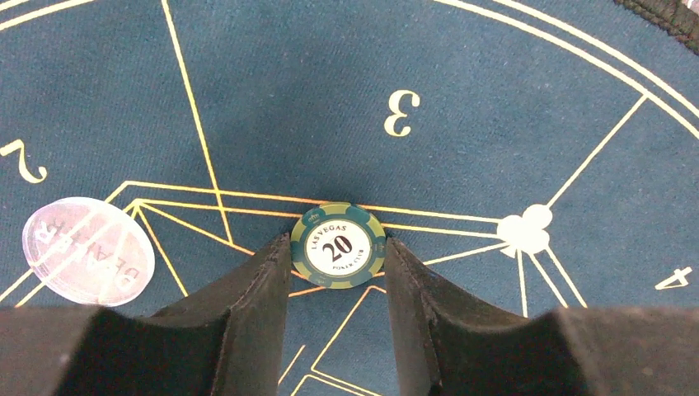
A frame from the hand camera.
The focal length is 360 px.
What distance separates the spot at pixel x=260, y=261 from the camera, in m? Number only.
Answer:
0.114
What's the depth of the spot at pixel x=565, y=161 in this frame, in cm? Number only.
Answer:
13.5
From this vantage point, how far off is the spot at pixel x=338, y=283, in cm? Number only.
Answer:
15.2
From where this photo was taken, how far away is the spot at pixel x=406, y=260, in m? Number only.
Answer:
0.117
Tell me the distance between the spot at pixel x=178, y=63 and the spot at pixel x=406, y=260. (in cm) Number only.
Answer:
10.1
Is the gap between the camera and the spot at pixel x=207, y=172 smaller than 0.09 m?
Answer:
Nope.
